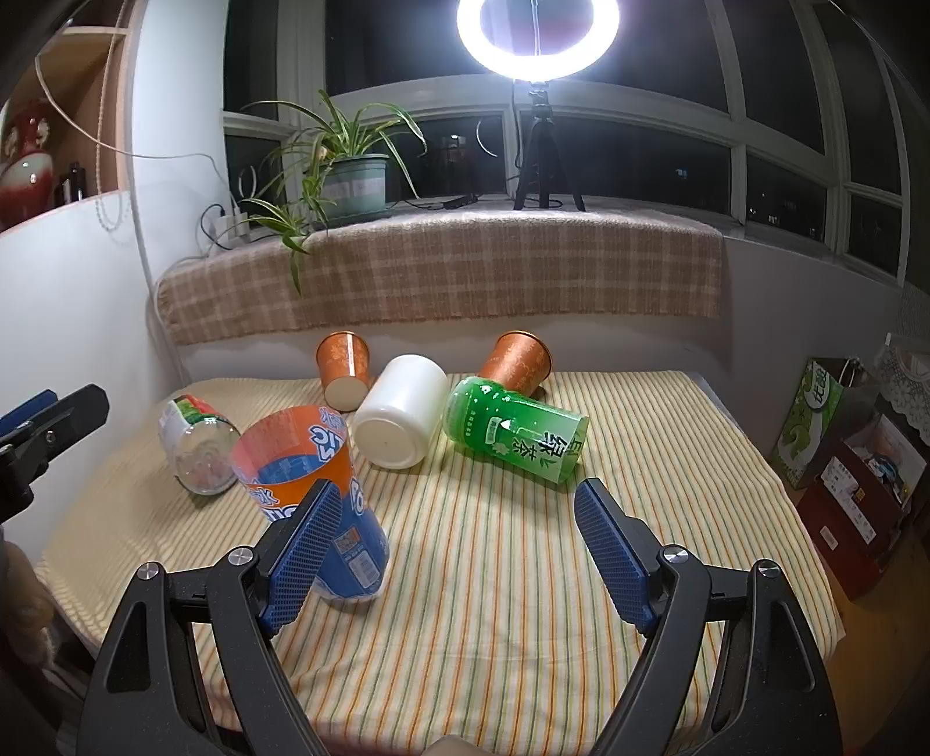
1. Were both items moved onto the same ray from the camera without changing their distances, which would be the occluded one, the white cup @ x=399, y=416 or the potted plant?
the potted plant
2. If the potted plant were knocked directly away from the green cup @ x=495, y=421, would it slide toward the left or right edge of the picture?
left
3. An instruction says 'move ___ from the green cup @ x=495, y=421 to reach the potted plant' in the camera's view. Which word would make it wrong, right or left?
right
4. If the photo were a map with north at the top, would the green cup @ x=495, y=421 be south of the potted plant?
yes
